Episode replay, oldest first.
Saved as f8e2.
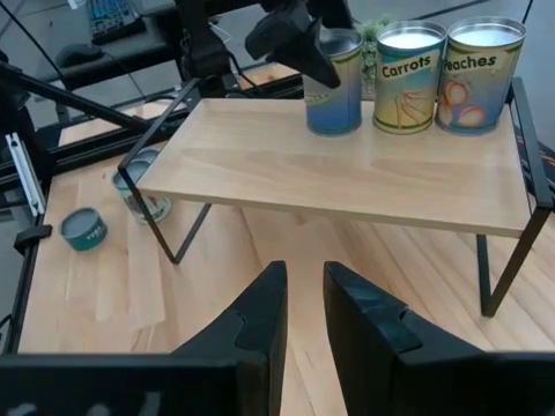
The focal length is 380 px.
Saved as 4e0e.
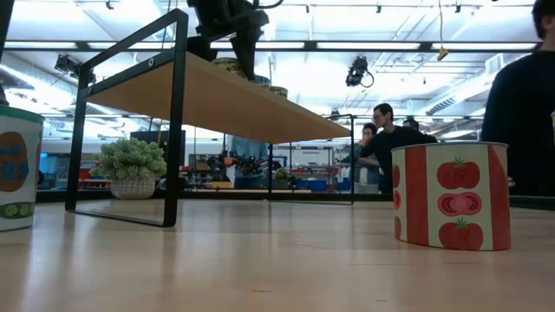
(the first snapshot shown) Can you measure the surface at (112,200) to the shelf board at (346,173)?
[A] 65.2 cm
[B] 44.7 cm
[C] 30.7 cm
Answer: B
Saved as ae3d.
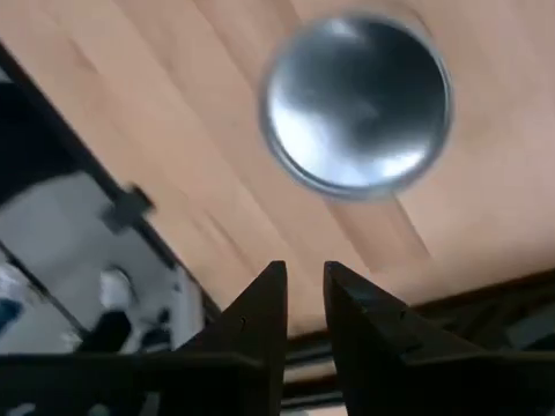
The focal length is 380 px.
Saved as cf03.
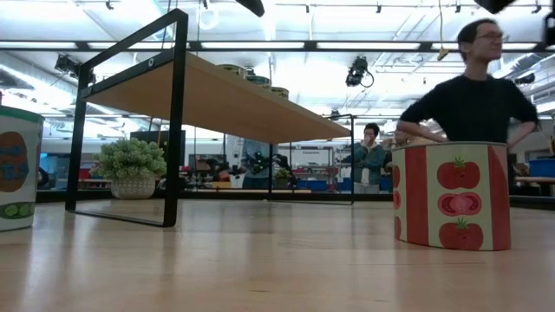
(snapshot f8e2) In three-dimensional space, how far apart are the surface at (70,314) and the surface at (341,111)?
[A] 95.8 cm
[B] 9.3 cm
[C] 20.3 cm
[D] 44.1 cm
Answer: D
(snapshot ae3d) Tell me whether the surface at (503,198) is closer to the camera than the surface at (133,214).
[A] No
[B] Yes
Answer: B
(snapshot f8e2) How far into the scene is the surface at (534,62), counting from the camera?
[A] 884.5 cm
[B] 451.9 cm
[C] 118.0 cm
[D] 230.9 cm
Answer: D
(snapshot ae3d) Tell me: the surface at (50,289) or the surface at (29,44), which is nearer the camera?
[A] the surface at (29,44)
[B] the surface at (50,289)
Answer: A
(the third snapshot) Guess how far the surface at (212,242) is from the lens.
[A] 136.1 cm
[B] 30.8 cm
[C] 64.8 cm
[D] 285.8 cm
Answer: B
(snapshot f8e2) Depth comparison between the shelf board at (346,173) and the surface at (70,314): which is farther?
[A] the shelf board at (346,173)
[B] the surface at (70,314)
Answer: B
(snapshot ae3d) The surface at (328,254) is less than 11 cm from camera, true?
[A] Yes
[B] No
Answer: B
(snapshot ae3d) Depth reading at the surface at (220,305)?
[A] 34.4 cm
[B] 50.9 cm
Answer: A
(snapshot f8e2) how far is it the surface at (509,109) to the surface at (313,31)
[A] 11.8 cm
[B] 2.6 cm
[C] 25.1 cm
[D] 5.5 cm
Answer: C
